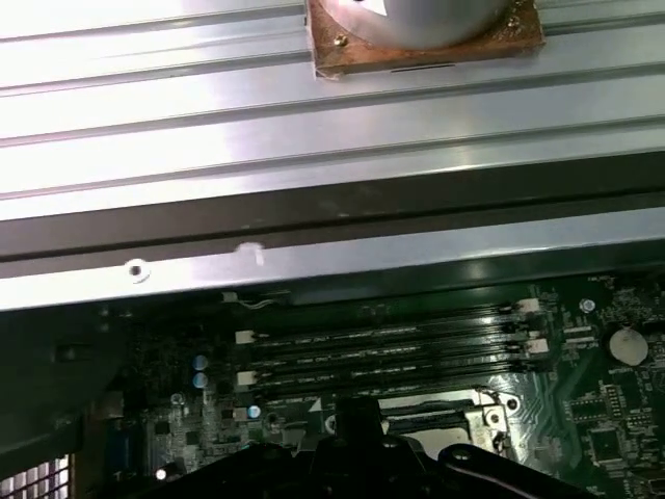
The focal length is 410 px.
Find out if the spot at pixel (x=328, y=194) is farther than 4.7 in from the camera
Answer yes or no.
no

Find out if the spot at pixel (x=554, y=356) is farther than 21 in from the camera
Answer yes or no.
no

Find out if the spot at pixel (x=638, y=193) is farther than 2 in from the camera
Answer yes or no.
yes

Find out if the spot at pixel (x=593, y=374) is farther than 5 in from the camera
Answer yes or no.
yes

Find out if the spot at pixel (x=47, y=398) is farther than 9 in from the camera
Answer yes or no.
no

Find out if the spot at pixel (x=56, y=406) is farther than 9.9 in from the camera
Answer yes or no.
no

